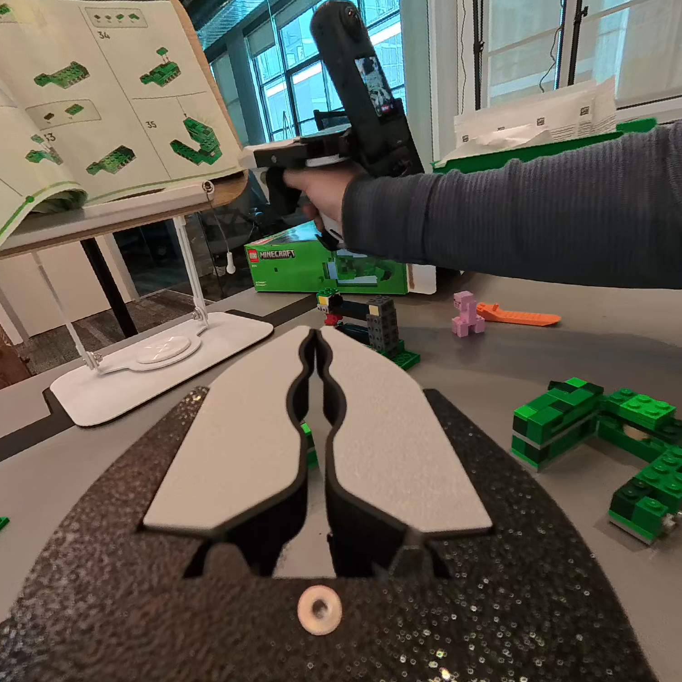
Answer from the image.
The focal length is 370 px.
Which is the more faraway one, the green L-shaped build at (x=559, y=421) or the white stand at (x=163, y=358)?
white stand
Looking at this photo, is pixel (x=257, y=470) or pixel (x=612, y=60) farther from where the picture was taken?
pixel (x=612, y=60)
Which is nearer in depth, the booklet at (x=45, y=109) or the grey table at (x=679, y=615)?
grey table
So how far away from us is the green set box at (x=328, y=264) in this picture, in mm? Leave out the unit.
502
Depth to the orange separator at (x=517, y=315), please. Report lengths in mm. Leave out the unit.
358
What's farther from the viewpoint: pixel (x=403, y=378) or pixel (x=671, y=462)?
pixel (x=671, y=462)
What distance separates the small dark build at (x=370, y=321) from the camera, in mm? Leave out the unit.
308
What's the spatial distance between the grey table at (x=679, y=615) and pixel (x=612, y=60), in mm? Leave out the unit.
4516
